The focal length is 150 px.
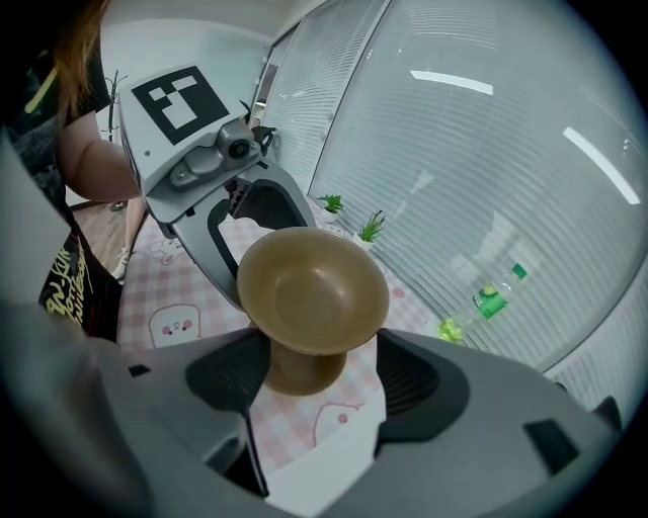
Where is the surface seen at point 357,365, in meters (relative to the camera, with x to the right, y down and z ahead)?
(0.052, 0.174, 0.205)

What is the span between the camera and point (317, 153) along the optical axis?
0.632m

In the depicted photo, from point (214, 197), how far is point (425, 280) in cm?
51.0

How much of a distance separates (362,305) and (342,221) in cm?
53.1

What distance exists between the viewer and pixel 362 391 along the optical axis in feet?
0.574

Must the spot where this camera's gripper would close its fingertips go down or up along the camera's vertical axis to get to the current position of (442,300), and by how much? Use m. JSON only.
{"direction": "down", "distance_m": 0.082}

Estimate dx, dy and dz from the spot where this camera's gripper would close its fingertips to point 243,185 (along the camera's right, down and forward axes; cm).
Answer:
(-7.1, -11.9, 2.2)

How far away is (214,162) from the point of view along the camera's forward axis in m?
0.089

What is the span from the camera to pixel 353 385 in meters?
0.178

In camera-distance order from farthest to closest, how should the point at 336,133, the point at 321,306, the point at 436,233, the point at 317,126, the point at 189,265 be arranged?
the point at 317,126
the point at 336,133
the point at 436,233
the point at 189,265
the point at 321,306

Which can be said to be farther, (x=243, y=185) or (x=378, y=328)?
(x=243, y=185)

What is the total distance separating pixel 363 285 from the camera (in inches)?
4.40

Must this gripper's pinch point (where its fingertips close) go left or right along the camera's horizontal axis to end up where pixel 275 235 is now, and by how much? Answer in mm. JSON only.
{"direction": "left", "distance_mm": 30}

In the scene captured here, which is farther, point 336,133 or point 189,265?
point 336,133

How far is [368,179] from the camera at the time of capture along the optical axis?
496 mm

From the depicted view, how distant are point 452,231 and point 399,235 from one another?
156mm

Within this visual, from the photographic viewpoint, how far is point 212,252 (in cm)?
9.4

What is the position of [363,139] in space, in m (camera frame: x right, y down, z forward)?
(0.143, -0.421, 0.468)

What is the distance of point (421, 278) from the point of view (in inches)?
16.36

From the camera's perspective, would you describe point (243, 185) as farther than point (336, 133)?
No

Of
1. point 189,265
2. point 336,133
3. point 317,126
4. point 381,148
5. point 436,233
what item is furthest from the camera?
point 317,126

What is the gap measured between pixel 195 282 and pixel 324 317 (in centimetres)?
24.0

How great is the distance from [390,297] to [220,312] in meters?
0.357

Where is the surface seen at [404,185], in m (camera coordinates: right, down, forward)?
(0.241, -0.209, 0.407)

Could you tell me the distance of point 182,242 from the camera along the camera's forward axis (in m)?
0.083

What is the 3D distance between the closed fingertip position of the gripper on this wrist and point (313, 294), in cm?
2.4

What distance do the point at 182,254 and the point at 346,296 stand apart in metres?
0.322
